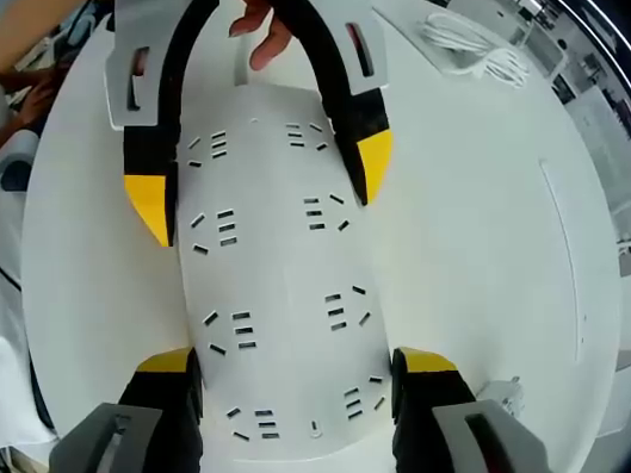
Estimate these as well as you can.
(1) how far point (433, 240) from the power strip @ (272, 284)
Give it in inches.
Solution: 4.5 inches.
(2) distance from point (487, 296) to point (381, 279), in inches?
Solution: 3.8 inches.
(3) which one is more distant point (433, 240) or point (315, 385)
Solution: Point (433, 240).
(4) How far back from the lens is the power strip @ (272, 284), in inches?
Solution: 4.0 inches.
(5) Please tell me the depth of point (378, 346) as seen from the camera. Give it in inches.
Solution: 4.2 inches.
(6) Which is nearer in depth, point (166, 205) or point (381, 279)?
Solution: Point (166, 205).
